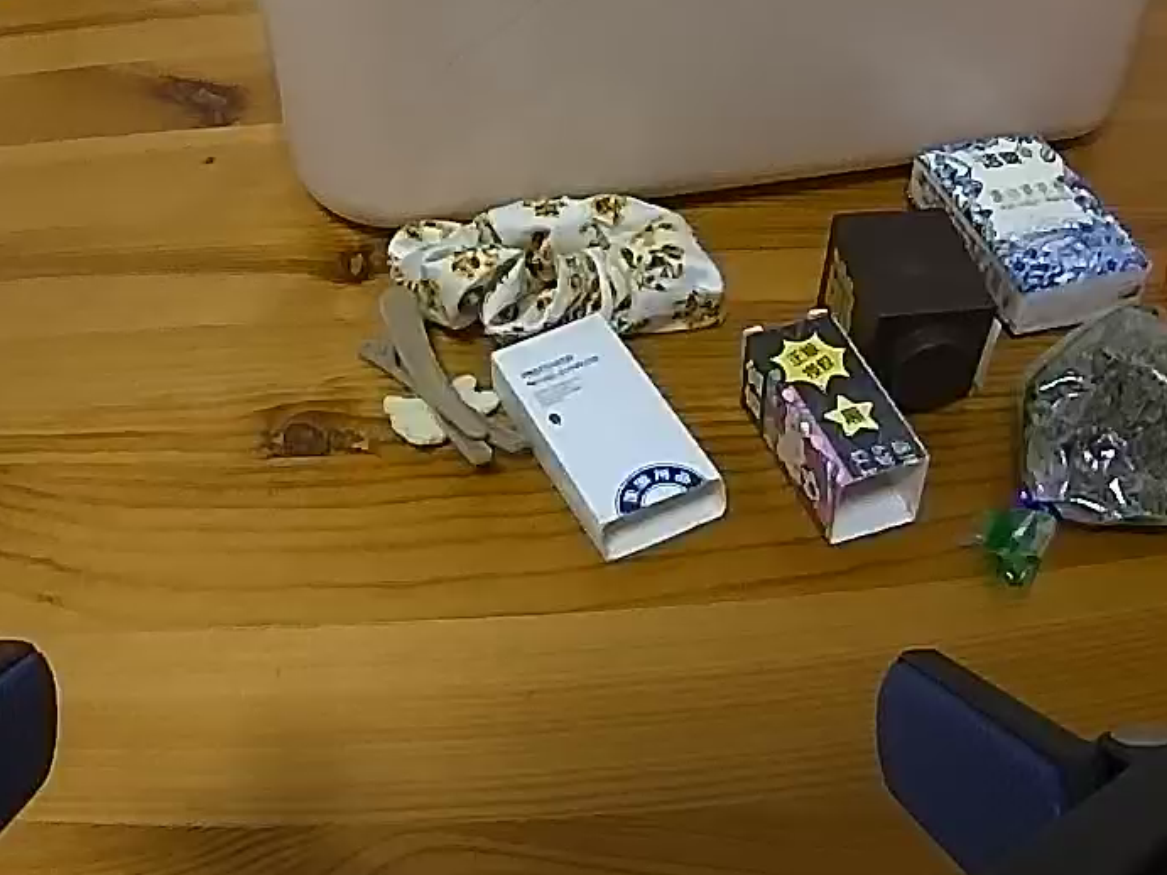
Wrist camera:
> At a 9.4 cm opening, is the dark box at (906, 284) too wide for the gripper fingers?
nope
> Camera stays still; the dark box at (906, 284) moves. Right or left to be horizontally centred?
left
